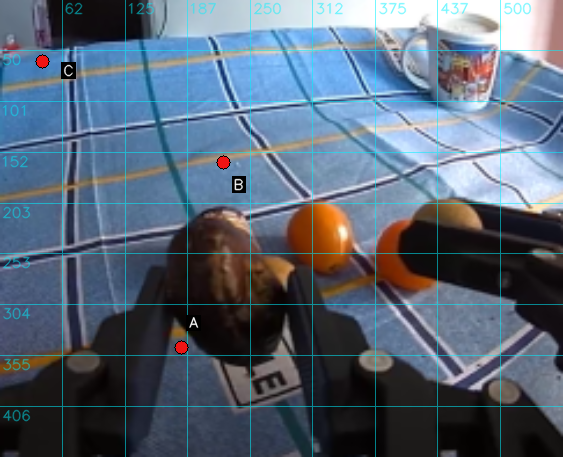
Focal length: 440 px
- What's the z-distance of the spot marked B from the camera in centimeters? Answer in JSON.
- {"value_cm": 32.4}
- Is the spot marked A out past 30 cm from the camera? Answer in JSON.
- {"value": false}
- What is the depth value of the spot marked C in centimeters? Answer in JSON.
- {"value_cm": 36.9}
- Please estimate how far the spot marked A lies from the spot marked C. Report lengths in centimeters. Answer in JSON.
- {"value_cm": 34.9}
